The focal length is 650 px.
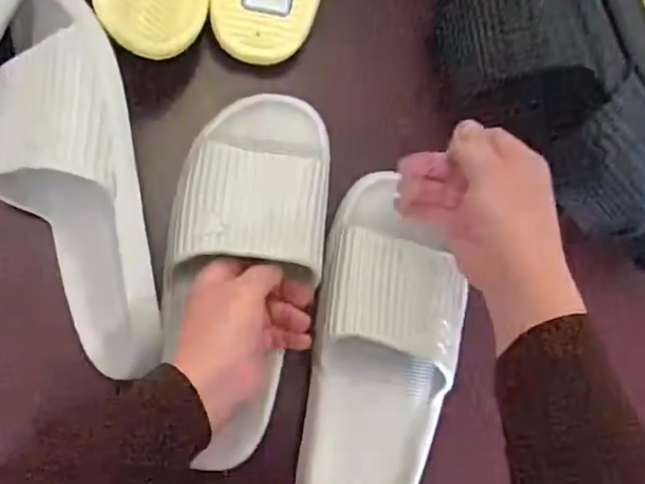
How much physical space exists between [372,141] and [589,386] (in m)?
0.267

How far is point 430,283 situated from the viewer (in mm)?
483

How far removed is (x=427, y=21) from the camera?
1.733ft

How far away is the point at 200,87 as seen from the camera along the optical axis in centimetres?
53.4

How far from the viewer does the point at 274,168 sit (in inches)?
18.55

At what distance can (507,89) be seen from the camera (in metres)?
0.517

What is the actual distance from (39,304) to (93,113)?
0.503 feet

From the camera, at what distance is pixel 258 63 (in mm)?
521

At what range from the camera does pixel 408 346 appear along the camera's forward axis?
465mm

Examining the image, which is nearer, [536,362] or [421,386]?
[536,362]

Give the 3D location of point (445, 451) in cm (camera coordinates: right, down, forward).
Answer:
(9.5, 16.6, 51.2)

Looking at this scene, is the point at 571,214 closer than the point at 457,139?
No

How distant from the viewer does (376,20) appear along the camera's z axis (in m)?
0.533

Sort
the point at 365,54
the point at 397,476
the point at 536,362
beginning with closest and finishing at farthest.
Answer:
the point at 536,362
the point at 397,476
the point at 365,54

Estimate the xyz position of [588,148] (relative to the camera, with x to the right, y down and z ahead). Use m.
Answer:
(0.184, -0.064, 0.494)

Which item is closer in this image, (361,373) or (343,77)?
(361,373)

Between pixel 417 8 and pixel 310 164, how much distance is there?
0.508 feet

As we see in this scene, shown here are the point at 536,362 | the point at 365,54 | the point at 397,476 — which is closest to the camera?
the point at 536,362

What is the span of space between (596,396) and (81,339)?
13.17 inches

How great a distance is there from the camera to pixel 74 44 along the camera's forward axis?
1.323ft

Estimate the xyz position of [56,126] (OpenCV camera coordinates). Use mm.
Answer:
(-169, -73, 399)

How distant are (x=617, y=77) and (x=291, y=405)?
32.4cm

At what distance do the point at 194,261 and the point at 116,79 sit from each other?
0.132 m
